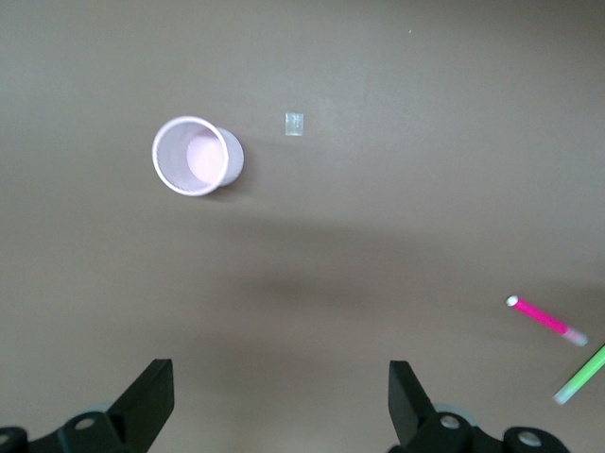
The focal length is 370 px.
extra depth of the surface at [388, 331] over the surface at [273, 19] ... 7.7 centimetres
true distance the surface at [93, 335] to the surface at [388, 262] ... 48.1 centimetres
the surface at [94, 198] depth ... 54.0 centimetres
